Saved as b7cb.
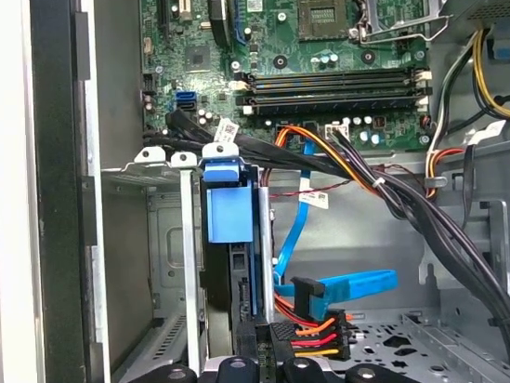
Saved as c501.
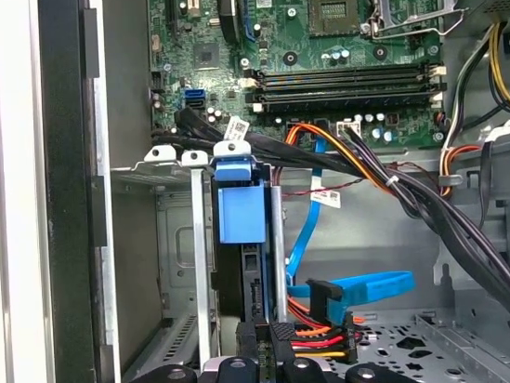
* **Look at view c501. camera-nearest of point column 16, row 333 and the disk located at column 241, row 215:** the disk located at column 241, row 215
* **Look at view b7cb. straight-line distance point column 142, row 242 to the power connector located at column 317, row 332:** 17.8 cm
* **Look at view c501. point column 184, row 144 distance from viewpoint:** 26.9 cm
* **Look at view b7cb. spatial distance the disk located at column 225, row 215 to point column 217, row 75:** 18.3 cm
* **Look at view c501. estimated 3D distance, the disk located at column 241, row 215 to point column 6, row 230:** 28.1 cm
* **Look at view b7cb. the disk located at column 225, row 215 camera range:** 17.5 cm
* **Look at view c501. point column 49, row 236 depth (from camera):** 15.6 cm
